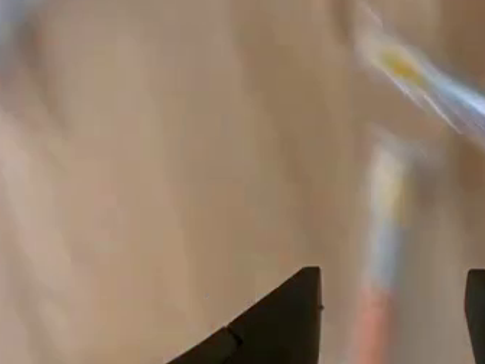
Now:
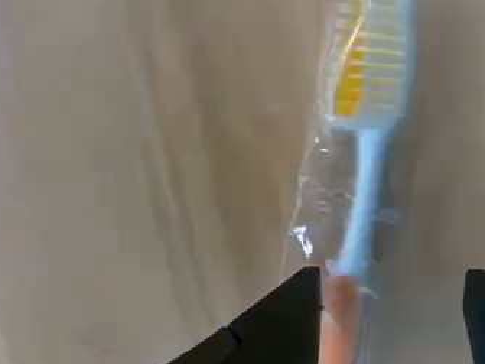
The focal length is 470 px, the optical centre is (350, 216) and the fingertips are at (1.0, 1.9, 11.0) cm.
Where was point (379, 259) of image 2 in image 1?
[405, 265]
